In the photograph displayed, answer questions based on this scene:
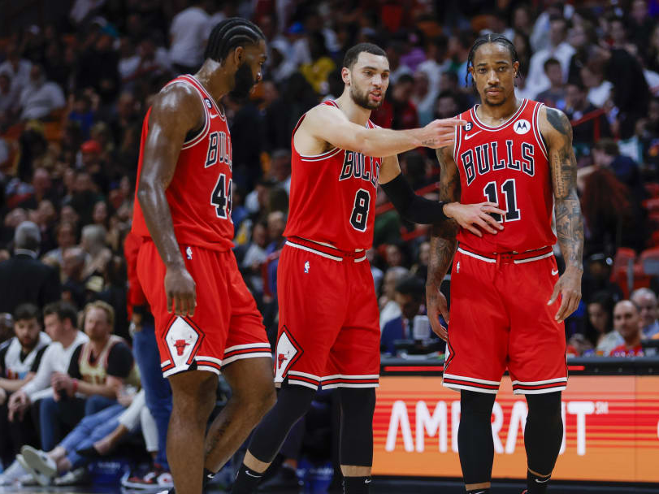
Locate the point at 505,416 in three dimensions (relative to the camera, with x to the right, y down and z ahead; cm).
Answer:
(122, 118, 1447)

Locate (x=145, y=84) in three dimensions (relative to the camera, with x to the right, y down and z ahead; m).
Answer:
(-3.03, -2.68, 34.41)

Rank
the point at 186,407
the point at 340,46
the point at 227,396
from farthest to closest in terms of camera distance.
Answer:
1. the point at 340,46
2. the point at 227,396
3. the point at 186,407

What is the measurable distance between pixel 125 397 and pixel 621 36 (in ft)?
37.3

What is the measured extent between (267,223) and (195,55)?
39.2ft

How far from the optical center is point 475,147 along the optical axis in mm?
10394

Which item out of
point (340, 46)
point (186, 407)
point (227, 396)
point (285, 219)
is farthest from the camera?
point (340, 46)

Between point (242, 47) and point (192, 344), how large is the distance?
152 cm

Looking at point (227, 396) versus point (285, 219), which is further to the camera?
point (285, 219)

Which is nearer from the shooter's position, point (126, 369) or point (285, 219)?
point (126, 369)

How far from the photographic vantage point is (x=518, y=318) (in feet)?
33.0

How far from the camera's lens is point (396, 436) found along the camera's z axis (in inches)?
595

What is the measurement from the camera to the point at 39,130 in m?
35.2

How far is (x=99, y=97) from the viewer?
36245 mm

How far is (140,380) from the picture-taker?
59.9 ft

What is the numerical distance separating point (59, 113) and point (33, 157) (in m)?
2.99

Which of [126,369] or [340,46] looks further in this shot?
[340,46]

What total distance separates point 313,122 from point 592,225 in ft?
37.3

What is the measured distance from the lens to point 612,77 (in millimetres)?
25357

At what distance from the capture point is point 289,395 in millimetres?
10123

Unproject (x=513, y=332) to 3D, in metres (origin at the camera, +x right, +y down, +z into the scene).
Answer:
(0.89, 0.42, 10.12)

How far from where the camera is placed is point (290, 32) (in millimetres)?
36647

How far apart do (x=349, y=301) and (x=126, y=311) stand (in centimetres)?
1038
